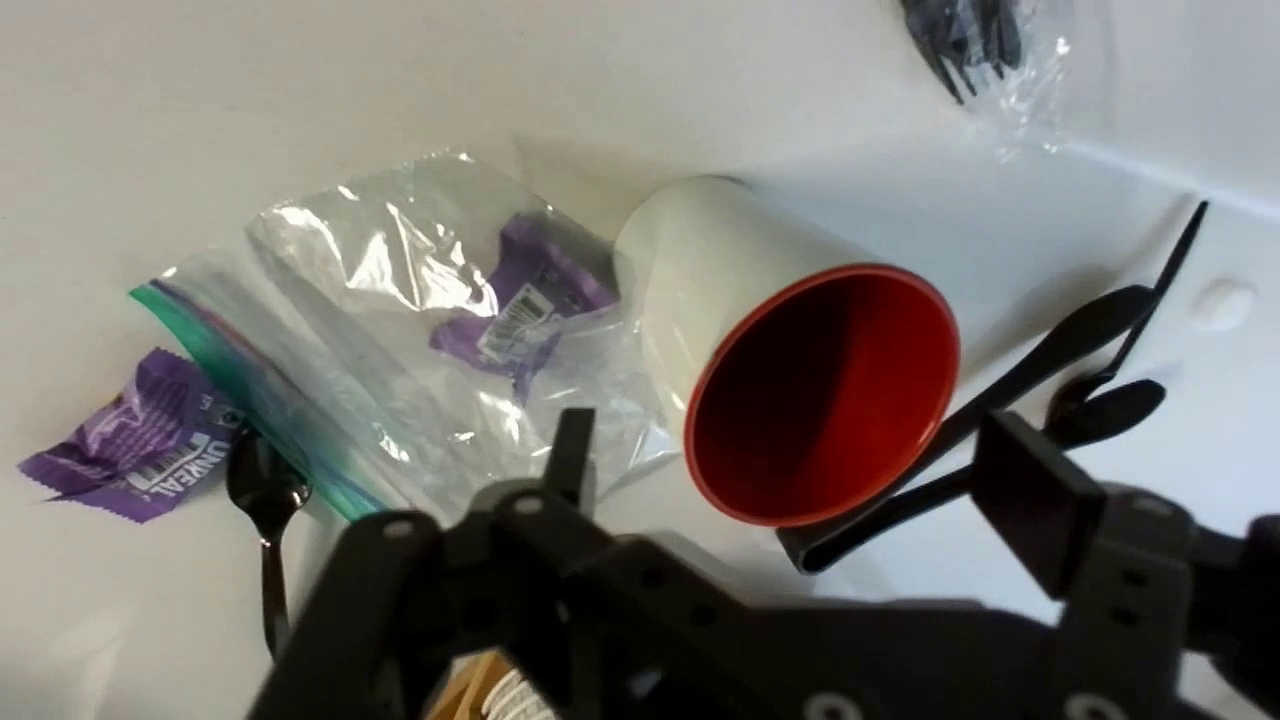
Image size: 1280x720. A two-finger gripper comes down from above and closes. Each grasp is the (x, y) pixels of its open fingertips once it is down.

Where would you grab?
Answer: [[1031, 344], [1060, 447]]

